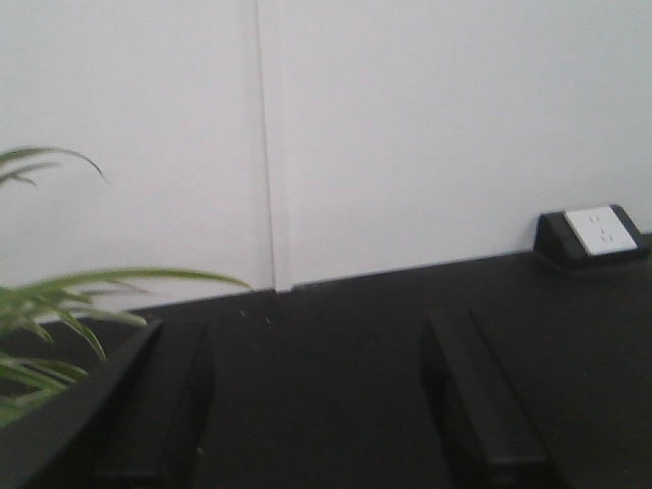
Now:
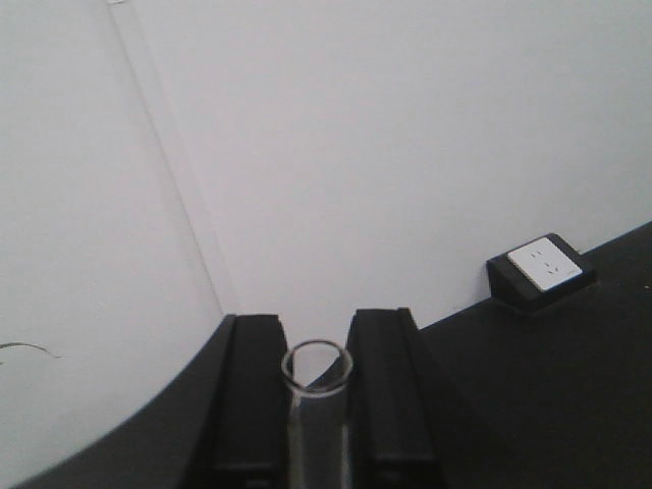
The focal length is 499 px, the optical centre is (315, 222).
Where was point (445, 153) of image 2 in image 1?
[537, 88]
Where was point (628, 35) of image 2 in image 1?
out of view
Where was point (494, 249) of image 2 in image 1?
[552, 203]
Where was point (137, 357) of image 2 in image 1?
[182, 205]
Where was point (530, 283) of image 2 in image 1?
[579, 244]
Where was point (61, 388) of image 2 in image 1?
[107, 213]
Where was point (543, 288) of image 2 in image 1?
[591, 252]
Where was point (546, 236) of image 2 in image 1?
[610, 206]
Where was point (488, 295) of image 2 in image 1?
[530, 247]
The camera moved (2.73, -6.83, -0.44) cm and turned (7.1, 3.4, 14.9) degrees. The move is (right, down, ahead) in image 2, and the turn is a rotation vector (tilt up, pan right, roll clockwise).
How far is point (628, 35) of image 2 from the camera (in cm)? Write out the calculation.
Match in image 1: out of view, so can't triangulate
Estimated depth ≈ 89.7 cm
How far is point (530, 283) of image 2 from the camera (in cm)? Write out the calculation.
Match in image 1: (579, 244)
Lens distortion: small
With the camera's turn undone = (579, 244) rotated by (-7.1, -3.4, -14.9) degrees = (548, 241)
Parallax in y = 241 − 283 = -42 px
Pixels from centre = 241 − 222 = 19 px
Depth = (focal length × move down − pixels from centre × move ahead) / parallax = (499 × (-6.83) − 19 × (-0.44)) / (-42) = (-3408.17 − (-8.36)) / (-42) = -3399.81 / (-42) = 80.9 cm
